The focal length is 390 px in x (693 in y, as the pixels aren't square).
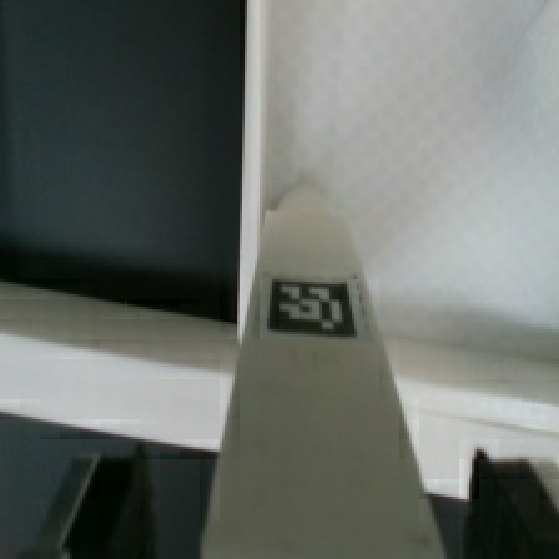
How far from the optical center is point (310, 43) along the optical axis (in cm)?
16.4

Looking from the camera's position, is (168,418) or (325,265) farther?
(168,418)

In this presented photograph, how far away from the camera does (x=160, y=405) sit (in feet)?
0.518

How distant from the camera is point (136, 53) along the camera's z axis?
0.552ft

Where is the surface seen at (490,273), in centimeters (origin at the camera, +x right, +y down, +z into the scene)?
(9.2, 0.0, 17.7)

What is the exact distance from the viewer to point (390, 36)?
162mm

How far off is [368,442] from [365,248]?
114mm

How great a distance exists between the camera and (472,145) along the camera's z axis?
0.550 feet

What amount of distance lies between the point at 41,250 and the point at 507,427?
21.0cm

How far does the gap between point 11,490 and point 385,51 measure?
22.4 centimetres

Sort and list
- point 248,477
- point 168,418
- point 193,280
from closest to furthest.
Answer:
1. point 248,477
2. point 168,418
3. point 193,280

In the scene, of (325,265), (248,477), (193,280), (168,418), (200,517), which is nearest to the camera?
(248,477)

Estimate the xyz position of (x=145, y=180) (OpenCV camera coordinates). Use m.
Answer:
(-0.062, -0.024, 0.177)

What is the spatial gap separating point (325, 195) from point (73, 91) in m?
0.113

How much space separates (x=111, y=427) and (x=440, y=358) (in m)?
0.141

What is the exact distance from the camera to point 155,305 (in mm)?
187

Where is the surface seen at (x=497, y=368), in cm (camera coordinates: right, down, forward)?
(9.5, 2.3, 17.5)

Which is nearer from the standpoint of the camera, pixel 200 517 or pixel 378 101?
pixel 378 101

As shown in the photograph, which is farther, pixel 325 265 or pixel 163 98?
pixel 163 98

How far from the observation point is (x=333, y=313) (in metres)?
0.100

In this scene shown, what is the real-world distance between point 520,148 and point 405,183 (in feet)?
0.156

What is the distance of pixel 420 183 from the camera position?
17.1 cm

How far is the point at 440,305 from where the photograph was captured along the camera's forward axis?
0.592 feet
